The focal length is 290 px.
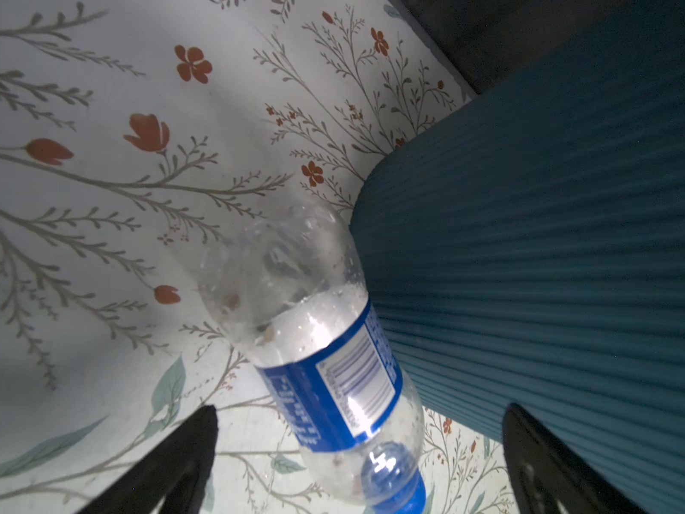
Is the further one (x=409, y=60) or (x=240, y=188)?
(x=409, y=60)

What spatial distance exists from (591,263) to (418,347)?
82 millimetres

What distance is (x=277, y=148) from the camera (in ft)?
0.538

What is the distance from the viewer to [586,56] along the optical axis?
0.097 meters

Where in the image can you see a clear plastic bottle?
(303, 320)

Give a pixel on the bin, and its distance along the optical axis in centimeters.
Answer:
(570, 267), 8.3 centimeters

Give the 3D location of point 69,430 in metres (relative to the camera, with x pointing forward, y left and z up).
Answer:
(0.107, 0.096, -0.057)

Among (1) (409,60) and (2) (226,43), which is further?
(1) (409,60)

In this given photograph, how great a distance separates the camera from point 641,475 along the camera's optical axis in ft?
0.268

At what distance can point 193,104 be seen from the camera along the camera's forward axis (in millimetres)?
140

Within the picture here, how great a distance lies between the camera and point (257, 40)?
0.161 m

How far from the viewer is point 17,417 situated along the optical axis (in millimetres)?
101

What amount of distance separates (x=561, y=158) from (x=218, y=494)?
18.6 cm

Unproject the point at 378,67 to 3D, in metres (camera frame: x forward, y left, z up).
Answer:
(0.219, -0.028, 0.135)

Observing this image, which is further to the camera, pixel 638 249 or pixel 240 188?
pixel 240 188

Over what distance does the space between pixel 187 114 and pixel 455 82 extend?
0.260 m

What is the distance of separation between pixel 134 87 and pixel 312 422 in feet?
0.484

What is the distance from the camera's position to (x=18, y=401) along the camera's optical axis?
10.1 centimetres

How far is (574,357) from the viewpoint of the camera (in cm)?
8.5
